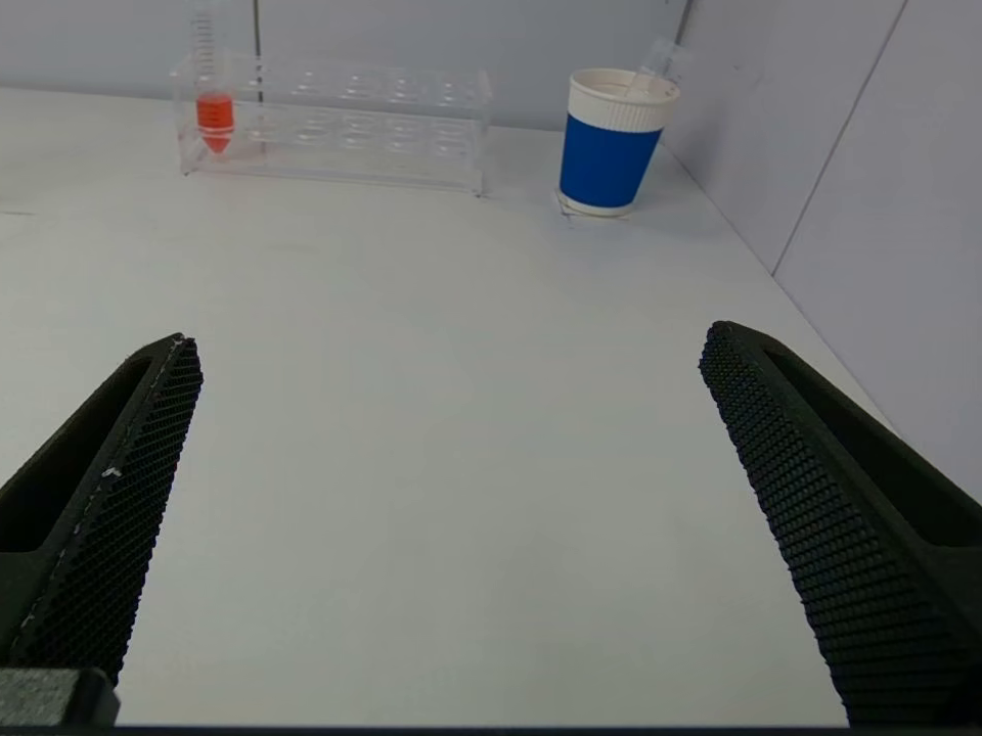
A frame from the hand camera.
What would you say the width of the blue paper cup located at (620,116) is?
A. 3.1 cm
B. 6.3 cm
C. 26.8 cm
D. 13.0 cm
B
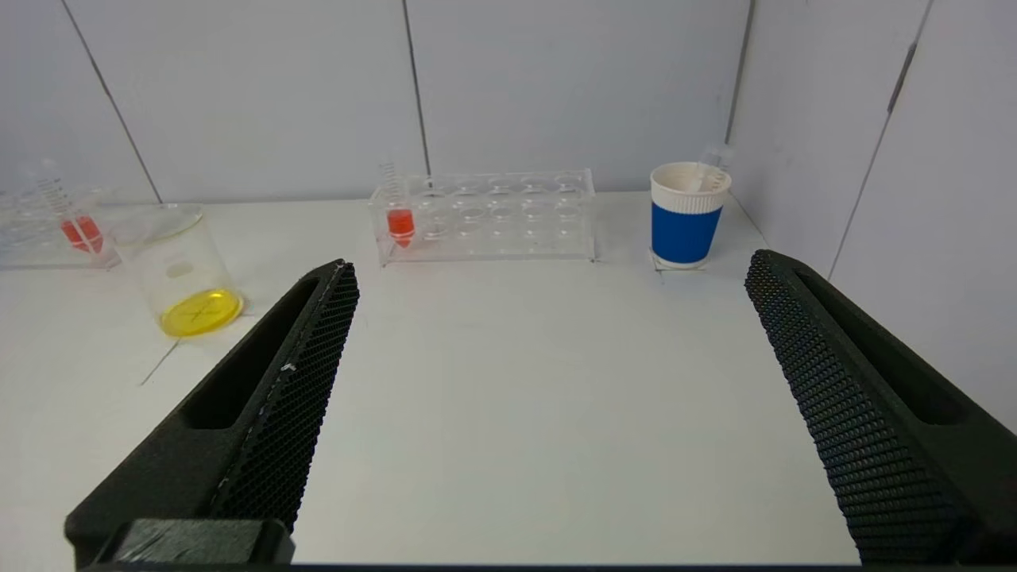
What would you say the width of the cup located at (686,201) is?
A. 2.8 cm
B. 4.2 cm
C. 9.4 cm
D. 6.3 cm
D
